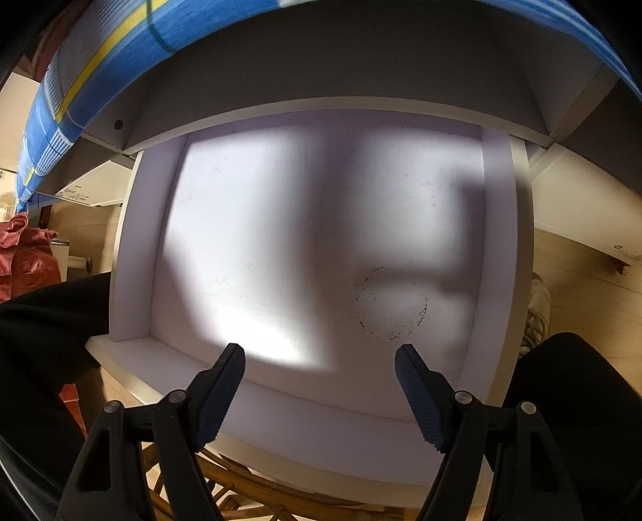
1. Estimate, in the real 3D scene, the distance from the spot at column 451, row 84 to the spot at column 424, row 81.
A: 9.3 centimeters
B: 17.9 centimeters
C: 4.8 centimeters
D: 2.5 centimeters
D
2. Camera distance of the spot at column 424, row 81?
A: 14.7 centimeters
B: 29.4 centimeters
A
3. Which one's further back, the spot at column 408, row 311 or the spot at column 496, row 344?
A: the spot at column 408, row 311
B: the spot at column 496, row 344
A
